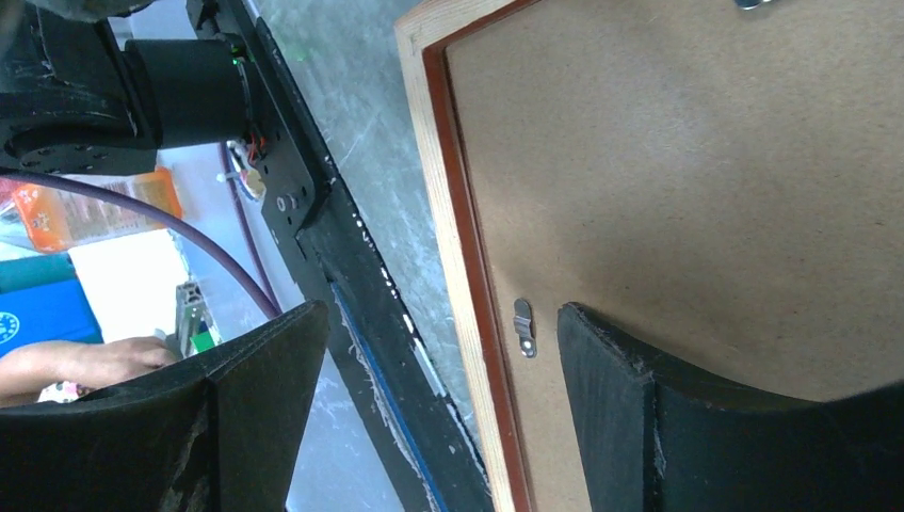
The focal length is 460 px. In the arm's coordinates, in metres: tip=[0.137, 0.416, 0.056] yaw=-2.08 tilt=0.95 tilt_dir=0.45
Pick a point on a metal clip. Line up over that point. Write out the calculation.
Metal clip: at (522, 306)
Where the gripper would land: (513, 282)
Gap right in the picture ≈ 0.005 m
Gap up in the picture ≈ -0.007 m
Picture right, in the arm's axes = (cos(yaw), sin(yaw)) = (cos(-2.08), sin(-2.08)) = (-0.487, -0.873)
Picture up, in the arm's axes = (-sin(yaw), cos(yaw)) = (0.873, -0.487)
Move = gap right × picture right + gap up × picture up = 0.005 × (-0.487, -0.873) + (-0.007) × (0.873, -0.487) = (-0.009, -0.001) m
Target = tip + move = (0.137, 0.416) + (-0.009, -0.001) = (0.128, 0.415) m
Length of the move = √((-0.009)² + (-0.001)²) = 0.009 m
Lined up already (within 0.02 m)? 0.009 < 0.02, so yes
